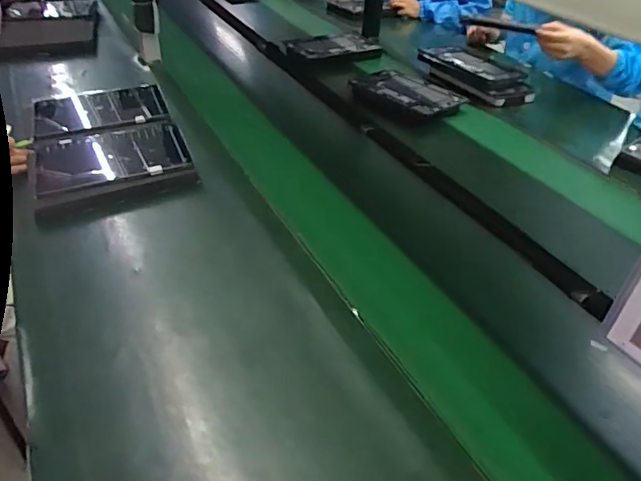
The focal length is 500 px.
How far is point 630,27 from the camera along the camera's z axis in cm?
27.5

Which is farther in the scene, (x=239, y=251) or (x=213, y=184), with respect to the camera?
(x=213, y=184)

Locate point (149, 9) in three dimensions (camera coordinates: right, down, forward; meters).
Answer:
(-0.381, -0.515, 1.117)

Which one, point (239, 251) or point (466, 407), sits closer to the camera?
point (466, 407)

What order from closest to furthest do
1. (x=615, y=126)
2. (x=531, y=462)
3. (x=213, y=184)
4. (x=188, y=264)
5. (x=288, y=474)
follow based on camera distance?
(x=288, y=474)
(x=531, y=462)
(x=188, y=264)
(x=213, y=184)
(x=615, y=126)

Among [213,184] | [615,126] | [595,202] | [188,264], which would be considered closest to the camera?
[188,264]

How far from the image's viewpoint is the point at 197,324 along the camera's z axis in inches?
25.35

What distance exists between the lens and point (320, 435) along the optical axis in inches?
20.94

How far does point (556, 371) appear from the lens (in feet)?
2.059

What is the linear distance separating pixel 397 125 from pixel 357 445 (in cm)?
84.8

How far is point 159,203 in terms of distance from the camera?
0.814 metres

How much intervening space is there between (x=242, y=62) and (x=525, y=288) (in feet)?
3.286

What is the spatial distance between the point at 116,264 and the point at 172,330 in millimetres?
144

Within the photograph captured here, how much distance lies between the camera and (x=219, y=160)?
0.933 m

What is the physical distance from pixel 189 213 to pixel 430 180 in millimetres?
479

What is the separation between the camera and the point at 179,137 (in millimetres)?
928

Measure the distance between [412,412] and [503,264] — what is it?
1.116 feet

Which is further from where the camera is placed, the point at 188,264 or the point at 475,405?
the point at 188,264

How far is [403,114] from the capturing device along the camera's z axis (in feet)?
3.985

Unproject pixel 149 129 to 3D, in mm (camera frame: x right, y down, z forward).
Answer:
(-316, -207, 930)

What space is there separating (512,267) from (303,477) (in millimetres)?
473

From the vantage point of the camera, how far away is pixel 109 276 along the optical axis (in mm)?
680

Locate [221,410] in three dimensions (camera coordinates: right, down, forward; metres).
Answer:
(-0.108, 0.186, 0.549)
